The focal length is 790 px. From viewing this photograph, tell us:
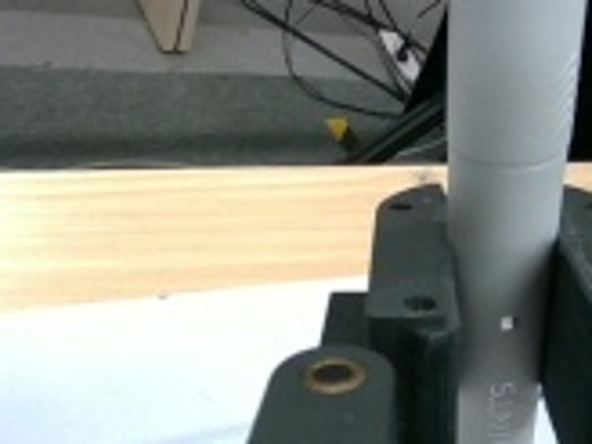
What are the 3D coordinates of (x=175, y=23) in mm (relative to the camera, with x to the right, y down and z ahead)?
(-242, -411, 1667)

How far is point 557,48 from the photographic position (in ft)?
0.250

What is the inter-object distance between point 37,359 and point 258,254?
4.69 inches

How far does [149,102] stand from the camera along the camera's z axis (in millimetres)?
1566

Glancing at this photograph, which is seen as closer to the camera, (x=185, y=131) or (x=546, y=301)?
(x=546, y=301)

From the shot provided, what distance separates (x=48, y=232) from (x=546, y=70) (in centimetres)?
29.8

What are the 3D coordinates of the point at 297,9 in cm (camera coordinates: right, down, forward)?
(1.0, -54.8, 202.7)

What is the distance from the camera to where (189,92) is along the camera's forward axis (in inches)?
63.88

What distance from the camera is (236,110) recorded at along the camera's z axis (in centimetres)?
162.6

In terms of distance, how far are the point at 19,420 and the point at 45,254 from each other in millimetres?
95

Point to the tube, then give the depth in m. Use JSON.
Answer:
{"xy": [525, 34], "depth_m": 0.075}

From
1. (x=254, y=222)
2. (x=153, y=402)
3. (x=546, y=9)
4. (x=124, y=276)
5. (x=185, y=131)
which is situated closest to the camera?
(x=546, y=9)

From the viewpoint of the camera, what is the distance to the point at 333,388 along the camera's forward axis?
0.071 meters

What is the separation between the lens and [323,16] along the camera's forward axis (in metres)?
2.032

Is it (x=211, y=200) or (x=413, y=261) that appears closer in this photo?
(x=413, y=261)

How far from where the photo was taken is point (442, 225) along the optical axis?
0.100 meters

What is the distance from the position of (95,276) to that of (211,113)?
1.282m

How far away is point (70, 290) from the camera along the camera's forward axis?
32.6cm
